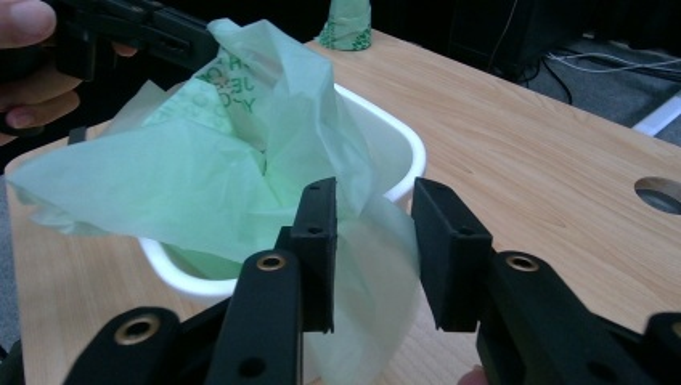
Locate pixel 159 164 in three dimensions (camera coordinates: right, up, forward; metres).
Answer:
(-0.079, 0.013, 0.153)

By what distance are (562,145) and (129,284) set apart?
45.7 centimetres

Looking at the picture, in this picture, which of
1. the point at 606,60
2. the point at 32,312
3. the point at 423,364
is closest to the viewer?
the point at 423,364

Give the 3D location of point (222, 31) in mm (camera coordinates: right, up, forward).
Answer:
(-63, 87, 187)

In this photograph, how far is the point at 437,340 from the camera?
0.820 feet

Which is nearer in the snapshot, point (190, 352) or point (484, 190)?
point (190, 352)

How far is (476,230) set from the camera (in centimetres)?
7.7

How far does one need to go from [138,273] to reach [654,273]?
1.405ft

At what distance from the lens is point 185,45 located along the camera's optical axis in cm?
19.3

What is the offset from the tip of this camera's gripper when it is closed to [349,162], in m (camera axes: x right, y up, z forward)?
(-0.006, 0.019, 0.006)

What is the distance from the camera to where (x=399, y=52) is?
576 millimetres

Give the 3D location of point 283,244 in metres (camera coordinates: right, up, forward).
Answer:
(-0.013, -0.012, 0.081)

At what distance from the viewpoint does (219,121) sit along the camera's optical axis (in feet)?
0.579

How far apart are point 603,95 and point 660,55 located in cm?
43.1

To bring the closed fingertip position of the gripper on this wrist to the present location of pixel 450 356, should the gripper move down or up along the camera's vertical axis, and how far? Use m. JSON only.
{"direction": "down", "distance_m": 0.106}

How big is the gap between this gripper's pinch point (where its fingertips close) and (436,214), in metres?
0.030

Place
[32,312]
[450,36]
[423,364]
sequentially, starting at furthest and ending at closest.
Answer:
1. [450,36]
2. [32,312]
3. [423,364]

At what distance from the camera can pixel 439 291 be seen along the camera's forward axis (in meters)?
0.083

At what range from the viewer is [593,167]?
0.355m

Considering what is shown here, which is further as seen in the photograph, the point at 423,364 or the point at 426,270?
the point at 423,364

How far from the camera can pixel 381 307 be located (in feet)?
0.346

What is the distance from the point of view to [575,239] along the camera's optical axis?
0.297 m

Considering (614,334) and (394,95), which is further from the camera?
(394,95)

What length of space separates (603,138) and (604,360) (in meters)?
0.432

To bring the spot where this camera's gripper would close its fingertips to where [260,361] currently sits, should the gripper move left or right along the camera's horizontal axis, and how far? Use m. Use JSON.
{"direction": "left", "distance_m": 0.020}

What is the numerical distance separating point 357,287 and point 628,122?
1.711m

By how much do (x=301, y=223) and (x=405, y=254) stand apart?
34 millimetres
